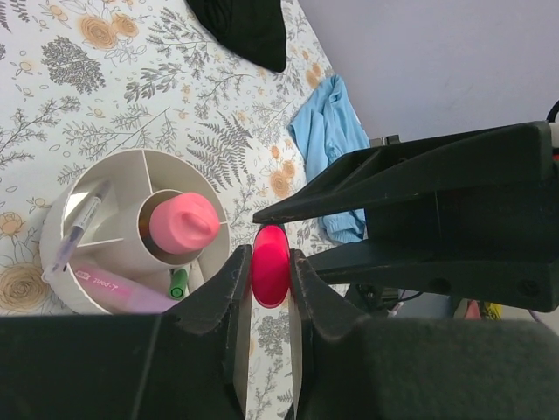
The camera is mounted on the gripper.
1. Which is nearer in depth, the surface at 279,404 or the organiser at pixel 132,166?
the organiser at pixel 132,166
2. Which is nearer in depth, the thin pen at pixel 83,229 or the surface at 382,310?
the thin pen at pixel 83,229
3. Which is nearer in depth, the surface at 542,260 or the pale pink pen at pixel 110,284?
the surface at 542,260
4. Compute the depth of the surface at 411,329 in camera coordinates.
1.3 in
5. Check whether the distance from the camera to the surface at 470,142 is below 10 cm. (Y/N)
N
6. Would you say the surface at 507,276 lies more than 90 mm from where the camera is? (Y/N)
Y
